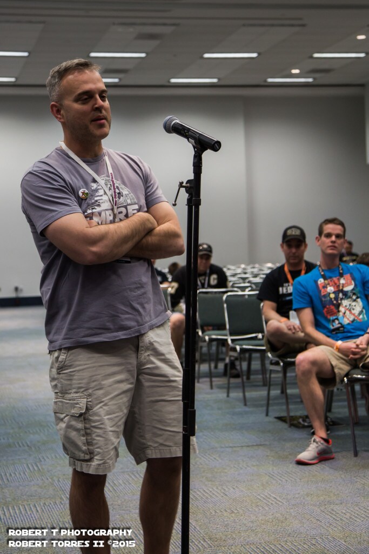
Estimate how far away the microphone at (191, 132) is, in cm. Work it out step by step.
Edges: (163, 121), (219, 150)
Real span parallel to the image plane ≈ 18.0 cm
Span in pixels = √((219 - 163)² + (150 - 121)²) = 63 px
Focal length ≈ 710 px
Distance from the camera = focal length × real span / span in pixels = 710 × 18.0 / 63 = 202.9 cm
